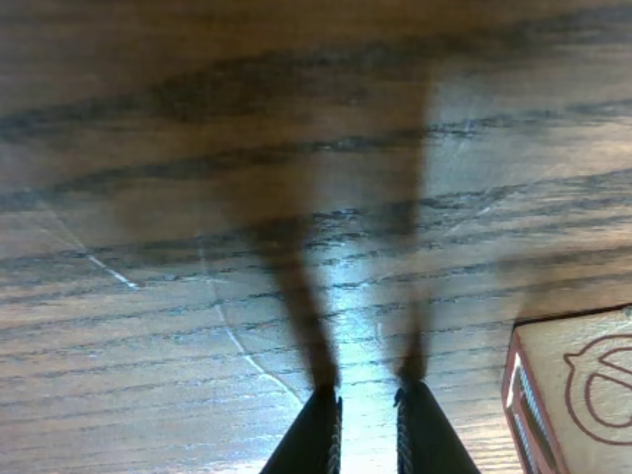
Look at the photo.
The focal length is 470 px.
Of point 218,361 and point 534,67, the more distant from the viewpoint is point 218,361.
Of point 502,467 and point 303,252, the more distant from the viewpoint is point 502,467.
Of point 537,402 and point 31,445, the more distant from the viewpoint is point 31,445.
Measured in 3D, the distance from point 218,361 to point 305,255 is 31mm.
